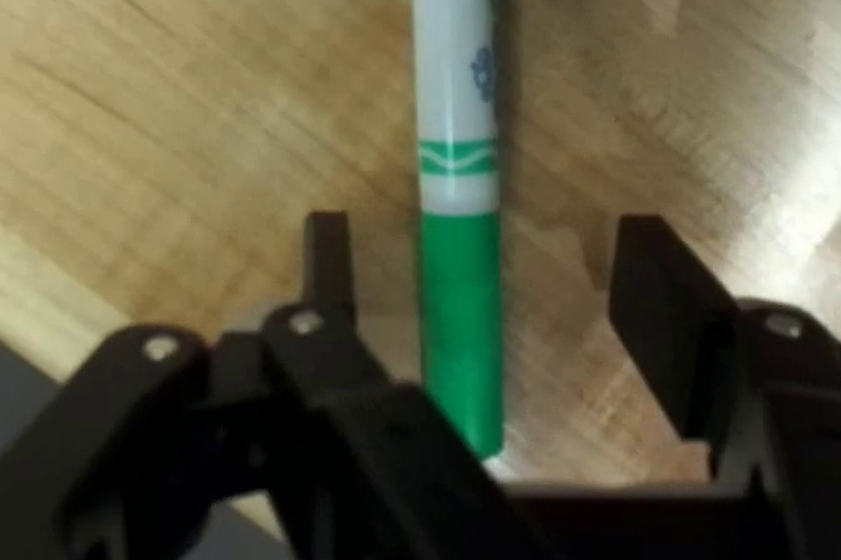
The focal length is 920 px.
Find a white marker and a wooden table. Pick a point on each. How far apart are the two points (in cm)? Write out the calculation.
White marker: at (453, 8), depth ~ 15.9 cm
Wooden table: at (83, 8), depth ~ 17.7 cm
Gap across the image ~ 6.9 cm
Depth gap = 17.7 - 15.9 = 1.8 cm
Straight-line distance = sqrt(gap across the image**2 + depth gap**2) = sqrt(6.9**2 + 1.8**2) = 7.1 cm
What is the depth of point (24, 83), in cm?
18.0
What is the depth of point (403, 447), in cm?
9.1
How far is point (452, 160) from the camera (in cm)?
16.2
